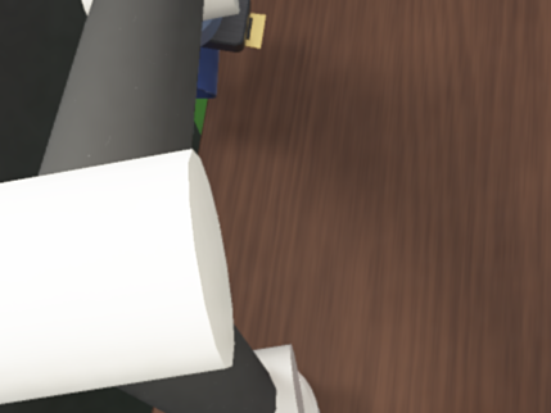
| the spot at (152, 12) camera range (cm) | 46.3 |
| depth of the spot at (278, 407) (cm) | 67.5 |
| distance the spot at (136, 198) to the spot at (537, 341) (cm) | 58.4 |
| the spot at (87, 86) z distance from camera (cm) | 40.5 |
